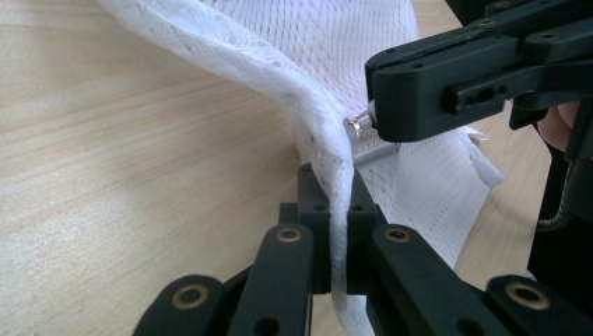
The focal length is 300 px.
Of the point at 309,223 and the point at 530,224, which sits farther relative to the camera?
the point at 530,224

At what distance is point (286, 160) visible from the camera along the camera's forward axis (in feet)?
0.507

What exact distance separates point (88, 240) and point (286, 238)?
0.069m

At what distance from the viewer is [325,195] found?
89 millimetres

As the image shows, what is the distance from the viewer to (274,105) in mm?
165

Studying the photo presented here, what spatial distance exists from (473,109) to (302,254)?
0.211 ft

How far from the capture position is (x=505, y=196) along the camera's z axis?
284 millimetres

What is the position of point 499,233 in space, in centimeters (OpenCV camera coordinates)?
(16.9, 5.4, 25.0)

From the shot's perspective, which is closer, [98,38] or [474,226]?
[98,38]

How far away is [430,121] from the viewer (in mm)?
88

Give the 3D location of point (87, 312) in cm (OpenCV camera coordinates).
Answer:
(-6.2, 4.3, 8.9)

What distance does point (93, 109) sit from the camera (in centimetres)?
11.2

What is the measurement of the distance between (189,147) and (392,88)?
0.278 ft

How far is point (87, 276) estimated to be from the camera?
0.303 feet

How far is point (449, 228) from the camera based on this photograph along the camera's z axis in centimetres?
20.7

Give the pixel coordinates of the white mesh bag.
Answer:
(329, 168)

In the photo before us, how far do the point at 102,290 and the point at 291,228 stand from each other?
66 mm

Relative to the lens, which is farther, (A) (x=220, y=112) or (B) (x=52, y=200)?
(A) (x=220, y=112)
